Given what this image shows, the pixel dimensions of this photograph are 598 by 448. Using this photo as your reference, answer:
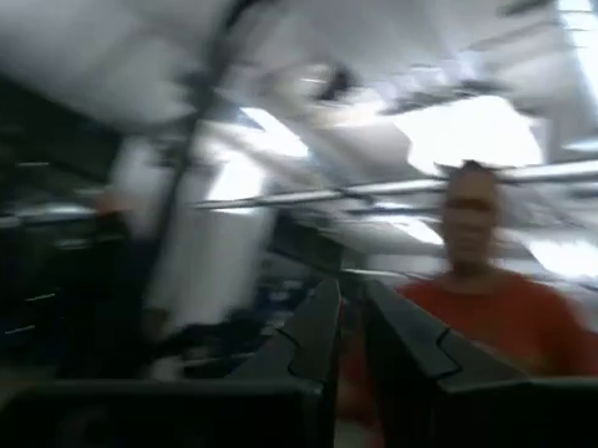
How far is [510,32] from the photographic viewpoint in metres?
1.797

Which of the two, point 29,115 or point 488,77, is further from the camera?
point 29,115

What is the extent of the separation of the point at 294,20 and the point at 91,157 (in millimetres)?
2380

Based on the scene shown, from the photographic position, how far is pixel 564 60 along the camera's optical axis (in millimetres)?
1792

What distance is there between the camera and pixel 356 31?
6.830ft

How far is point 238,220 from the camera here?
13.112 feet

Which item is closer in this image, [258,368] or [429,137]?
[258,368]

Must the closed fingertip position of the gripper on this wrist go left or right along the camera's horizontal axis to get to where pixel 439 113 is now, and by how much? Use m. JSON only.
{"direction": "right", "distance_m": 0.817}

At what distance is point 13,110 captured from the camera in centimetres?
335.0

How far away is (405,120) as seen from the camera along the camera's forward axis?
251.0 centimetres

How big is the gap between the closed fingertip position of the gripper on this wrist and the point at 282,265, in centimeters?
417.0

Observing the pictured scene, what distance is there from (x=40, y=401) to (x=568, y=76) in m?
2.355

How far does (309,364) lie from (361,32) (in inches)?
89.66

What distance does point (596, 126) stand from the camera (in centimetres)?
203.0

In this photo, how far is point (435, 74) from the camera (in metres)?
2.142

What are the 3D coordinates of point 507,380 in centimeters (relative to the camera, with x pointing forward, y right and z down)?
(5.4, 2.9, 2.2)

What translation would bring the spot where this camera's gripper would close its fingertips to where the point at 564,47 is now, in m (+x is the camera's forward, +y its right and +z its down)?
(1.640, 1.178, -0.811)

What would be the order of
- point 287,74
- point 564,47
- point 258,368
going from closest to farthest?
point 258,368
point 564,47
point 287,74

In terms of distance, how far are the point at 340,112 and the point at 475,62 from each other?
93.4cm

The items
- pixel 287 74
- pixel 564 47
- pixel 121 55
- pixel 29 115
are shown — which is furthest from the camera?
pixel 29 115

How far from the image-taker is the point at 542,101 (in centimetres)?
201.9

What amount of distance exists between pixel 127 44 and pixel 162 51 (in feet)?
0.805

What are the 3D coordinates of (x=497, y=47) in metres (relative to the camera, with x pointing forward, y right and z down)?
(1.867, 0.942, -0.835)

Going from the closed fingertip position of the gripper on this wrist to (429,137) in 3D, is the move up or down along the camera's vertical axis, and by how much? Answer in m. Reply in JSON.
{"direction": "up", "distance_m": 0.578}

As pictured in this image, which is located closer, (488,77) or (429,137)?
(488,77)

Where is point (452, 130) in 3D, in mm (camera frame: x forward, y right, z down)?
(2443, 947, -578)

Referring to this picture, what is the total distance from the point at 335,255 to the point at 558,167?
2654 mm
